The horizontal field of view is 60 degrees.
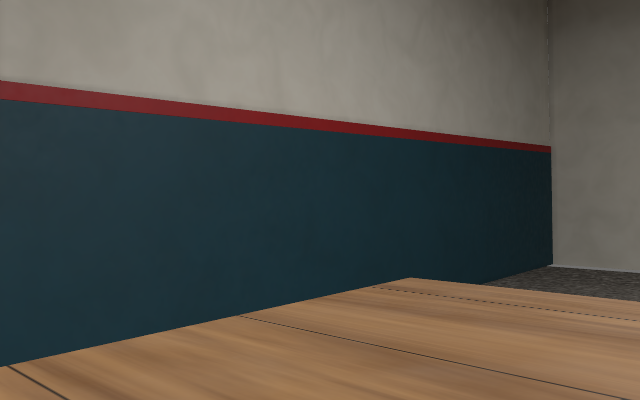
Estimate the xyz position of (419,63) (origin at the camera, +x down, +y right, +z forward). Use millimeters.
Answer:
(-1153, 841, 4731)

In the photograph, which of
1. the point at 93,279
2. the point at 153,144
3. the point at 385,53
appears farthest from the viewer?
the point at 385,53

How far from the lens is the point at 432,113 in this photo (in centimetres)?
487.4

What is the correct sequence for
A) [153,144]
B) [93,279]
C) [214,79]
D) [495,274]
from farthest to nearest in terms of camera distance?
[495,274], [214,79], [153,144], [93,279]

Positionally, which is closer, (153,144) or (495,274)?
(153,144)

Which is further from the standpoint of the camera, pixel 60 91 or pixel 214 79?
pixel 214 79

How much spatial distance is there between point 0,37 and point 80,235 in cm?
92.1

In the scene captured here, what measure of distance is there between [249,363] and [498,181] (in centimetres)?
580.7

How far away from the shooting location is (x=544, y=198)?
260.16 inches

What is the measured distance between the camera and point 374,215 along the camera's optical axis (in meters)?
4.235

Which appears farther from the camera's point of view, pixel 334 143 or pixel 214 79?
pixel 334 143

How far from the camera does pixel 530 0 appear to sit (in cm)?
640.2

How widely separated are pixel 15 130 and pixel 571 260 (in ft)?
20.041

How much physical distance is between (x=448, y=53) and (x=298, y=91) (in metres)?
2.005

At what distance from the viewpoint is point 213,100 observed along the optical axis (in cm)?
319.1

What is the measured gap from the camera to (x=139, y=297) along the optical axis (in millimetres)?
2828

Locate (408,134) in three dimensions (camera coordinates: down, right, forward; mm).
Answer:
(-535, 722, 4571)

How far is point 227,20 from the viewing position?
3267 mm

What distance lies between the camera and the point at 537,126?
652.3 centimetres

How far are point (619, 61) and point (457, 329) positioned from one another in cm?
695.7

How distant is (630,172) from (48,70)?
5.923 m

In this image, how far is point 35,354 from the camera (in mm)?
2465

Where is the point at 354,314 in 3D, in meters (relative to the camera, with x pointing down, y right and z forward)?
(0.070, 0.021, 0.342)
